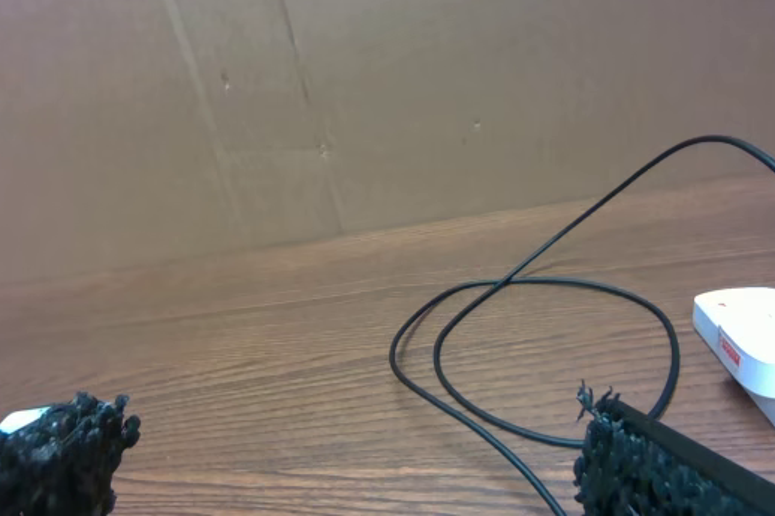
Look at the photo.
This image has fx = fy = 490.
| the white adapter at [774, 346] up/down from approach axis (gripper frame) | down: 9 centimeters |
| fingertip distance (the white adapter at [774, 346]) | 29 centimeters |
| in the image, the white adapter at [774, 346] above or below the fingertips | above |
